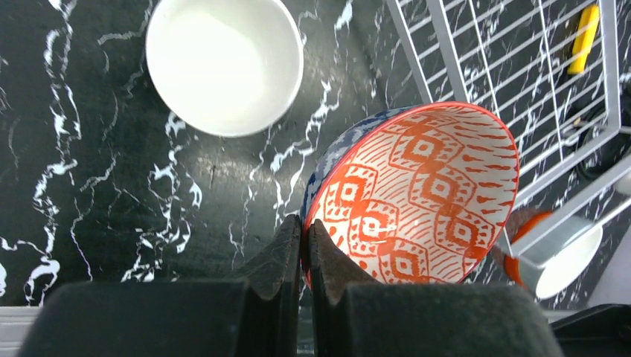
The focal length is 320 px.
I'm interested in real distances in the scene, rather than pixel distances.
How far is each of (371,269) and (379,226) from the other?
25mm

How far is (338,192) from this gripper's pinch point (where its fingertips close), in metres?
0.03

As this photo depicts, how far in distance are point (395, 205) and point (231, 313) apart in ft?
0.55

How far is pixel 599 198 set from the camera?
571 mm

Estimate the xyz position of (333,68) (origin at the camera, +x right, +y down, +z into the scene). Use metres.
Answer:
(0.025, -0.117, 0.331)

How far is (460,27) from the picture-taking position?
36.6 centimetres

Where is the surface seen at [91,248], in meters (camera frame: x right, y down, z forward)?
(-0.210, 0.065, 0.307)

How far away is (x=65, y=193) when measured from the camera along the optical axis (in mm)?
284

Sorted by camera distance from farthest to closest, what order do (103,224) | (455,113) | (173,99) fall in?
(103,224), (173,99), (455,113)

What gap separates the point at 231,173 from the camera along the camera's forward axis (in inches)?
13.00

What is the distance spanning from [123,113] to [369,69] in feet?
0.80

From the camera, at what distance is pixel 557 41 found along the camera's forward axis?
0.42 metres

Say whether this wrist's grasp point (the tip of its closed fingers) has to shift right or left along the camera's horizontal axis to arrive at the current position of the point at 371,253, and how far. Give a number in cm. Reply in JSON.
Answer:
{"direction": "right", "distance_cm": 3.8}

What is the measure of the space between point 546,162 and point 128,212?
57.4 centimetres

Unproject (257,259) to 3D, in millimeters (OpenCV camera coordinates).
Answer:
(-15, 22, 91)

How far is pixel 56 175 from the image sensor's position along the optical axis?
27.7 cm

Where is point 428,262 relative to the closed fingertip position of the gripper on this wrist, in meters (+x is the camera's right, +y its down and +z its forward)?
(0.070, 0.028, 0.034)

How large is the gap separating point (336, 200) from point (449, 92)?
11.55 inches

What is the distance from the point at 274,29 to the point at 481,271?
48.9cm

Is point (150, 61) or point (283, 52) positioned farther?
point (283, 52)

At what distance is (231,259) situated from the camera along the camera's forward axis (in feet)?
1.19

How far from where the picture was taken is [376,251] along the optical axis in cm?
18.5

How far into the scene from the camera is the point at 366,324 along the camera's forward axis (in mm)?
31

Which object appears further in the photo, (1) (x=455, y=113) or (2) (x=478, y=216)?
(2) (x=478, y=216)

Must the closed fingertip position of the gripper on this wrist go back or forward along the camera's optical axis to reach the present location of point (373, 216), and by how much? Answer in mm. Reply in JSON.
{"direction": "forward", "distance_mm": 37}

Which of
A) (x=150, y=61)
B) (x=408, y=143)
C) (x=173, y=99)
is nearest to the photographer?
(x=408, y=143)
